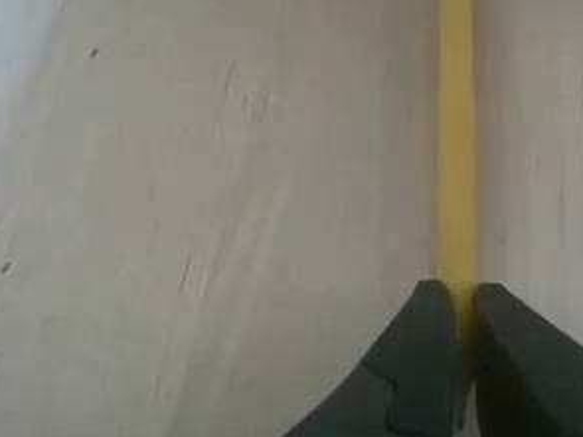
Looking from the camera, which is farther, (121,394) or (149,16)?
(149,16)

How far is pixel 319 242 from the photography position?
0.102 m

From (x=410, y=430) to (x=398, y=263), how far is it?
41mm

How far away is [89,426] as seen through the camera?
0.100 meters

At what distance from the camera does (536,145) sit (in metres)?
0.102

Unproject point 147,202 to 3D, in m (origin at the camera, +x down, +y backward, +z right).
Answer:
(-0.003, -0.111, -0.023)

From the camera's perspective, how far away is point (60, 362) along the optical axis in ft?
0.340

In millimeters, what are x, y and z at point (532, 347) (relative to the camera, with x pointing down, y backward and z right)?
(16, -77, 30)

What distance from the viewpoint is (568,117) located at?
10.3 cm

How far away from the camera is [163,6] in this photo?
0.405 ft

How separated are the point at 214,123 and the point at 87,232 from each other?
0.090 feet

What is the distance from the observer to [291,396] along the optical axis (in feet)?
0.312

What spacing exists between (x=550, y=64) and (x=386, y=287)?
0.050 meters

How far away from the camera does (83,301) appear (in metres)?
0.106

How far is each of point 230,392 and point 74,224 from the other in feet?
0.126

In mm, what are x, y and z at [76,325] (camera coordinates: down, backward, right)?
(17, -105, -33)

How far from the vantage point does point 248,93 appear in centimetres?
11.5

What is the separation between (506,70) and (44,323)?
86 mm

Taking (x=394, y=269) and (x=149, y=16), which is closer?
(x=394, y=269)

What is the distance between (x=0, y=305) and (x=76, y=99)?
37 mm
